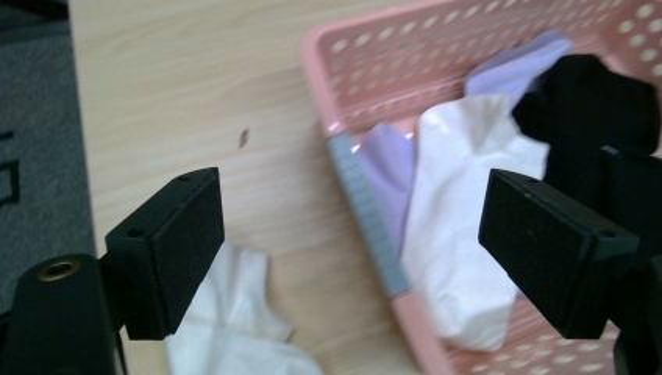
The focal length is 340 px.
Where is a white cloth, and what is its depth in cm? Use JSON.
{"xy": [472, 142], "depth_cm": 24.1}
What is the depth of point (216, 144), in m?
0.249
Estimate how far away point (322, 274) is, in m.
0.225
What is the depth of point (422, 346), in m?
0.134
